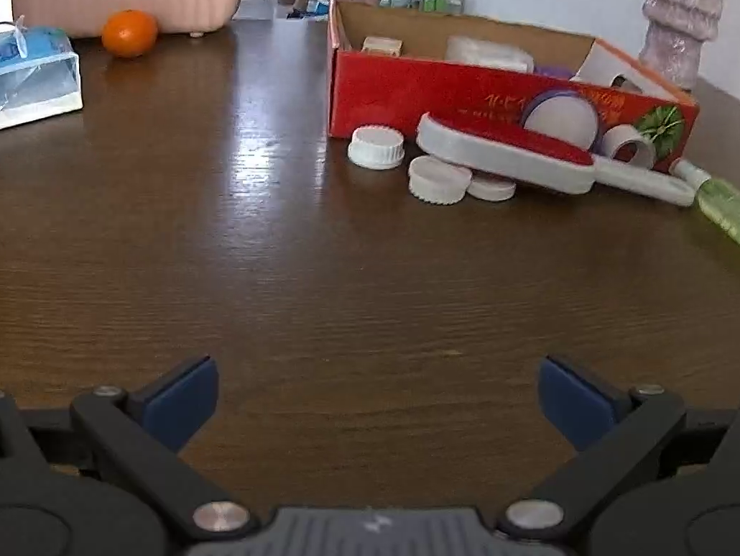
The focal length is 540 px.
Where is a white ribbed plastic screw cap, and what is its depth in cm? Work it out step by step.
Pixel: (377, 146)
Opposite edges: (348, 148), (403, 148)
Apparent size = 403 − 348 = 55 px
Real size ≈ 3.8 cm
Distance = focal length × real size ÷ apparent size = 540 × 3.8 ÷ 55 = 37.3 cm
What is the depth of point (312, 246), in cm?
29.2
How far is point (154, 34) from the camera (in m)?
0.54
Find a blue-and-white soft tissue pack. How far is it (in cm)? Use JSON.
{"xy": [22, 72], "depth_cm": 35.8}
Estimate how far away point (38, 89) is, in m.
0.37
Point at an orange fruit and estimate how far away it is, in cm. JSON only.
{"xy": [130, 32], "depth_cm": 50.9}
